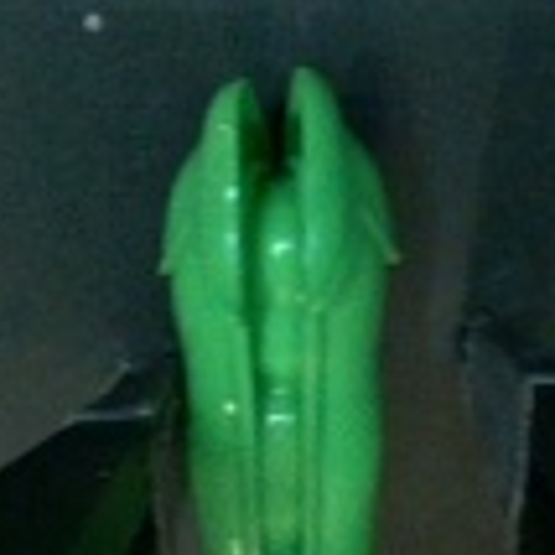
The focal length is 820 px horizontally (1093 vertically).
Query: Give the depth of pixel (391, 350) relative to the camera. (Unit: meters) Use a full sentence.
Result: Seen from the camera, pixel (391, 350) lies at a depth of 0.151 m.
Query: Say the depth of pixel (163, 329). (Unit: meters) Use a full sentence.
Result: Along the camera's viewing axis, pixel (163, 329) is 0.148 m out.
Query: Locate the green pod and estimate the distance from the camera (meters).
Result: (282, 433), 0.116 m
